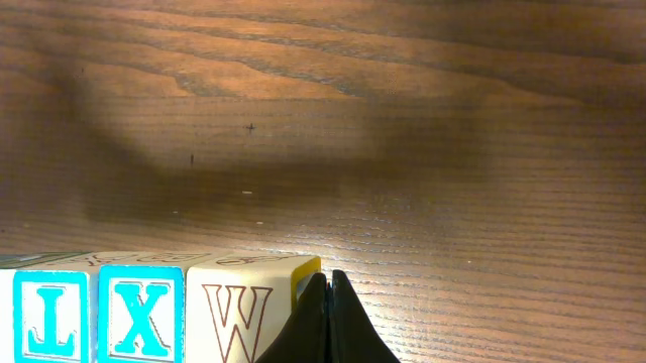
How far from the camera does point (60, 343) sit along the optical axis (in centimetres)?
8.8

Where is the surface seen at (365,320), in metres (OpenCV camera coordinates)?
(0.009, 0.028, 0.066)

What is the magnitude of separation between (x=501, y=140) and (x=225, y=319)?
0.14m

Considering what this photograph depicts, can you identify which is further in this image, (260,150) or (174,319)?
(260,150)

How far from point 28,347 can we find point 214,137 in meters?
0.12

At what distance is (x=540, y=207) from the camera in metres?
0.15

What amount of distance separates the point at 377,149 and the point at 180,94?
0.379 feet

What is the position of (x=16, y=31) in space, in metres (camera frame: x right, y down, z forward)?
(-0.193, -0.094, 0.207)

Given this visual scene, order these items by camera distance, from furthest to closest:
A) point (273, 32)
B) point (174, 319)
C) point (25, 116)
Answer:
point (25, 116), point (273, 32), point (174, 319)

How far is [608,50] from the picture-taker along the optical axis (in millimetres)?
152

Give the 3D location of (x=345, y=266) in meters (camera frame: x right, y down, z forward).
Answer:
(0.013, 0.044, 0.166)

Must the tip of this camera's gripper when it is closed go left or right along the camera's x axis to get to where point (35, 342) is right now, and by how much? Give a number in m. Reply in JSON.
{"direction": "left", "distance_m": 0.079}

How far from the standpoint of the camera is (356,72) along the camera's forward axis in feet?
0.56

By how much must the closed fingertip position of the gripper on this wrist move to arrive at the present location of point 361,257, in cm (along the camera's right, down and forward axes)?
(2.1, 0.4, 7.0)

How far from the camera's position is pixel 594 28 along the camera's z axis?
154mm

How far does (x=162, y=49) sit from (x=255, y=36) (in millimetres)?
57

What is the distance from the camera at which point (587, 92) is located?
0.500 feet

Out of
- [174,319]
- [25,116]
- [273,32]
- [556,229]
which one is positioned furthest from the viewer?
[25,116]

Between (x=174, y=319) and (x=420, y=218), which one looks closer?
(x=174, y=319)

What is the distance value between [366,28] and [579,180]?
0.13 metres

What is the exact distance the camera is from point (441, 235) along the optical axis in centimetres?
15.9

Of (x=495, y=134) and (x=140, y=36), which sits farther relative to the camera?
(x=140, y=36)

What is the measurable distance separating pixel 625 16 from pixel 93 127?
0.935 ft

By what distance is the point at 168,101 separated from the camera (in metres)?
0.19

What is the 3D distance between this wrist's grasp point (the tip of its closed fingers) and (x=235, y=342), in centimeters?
2.5

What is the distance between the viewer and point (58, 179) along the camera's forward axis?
0.644 feet

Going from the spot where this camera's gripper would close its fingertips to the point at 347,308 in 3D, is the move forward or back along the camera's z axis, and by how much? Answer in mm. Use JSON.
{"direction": "back", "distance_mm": 24}
